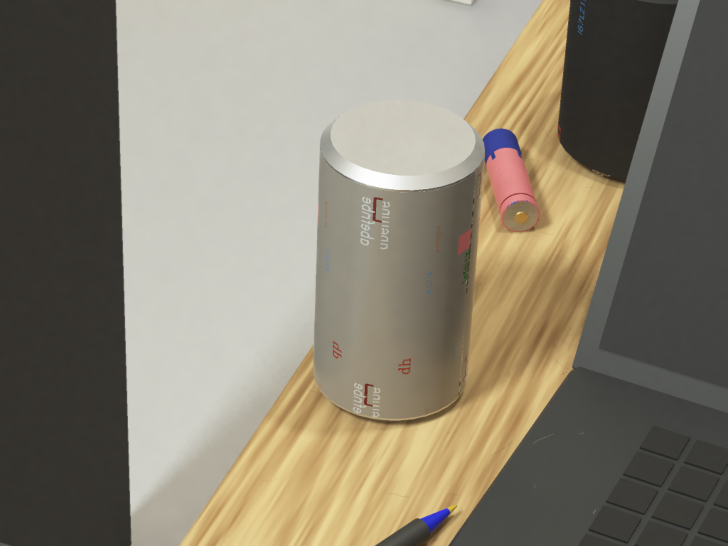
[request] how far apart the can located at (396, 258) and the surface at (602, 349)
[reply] About 11.6 cm
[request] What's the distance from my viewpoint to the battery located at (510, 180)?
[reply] About 108.0 cm
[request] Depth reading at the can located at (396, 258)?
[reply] About 90.2 cm
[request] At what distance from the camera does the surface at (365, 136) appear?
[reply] About 90.8 cm
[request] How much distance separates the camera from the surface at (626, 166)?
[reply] About 110.3 cm
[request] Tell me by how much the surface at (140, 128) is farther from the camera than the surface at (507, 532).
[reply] About 142.6 cm
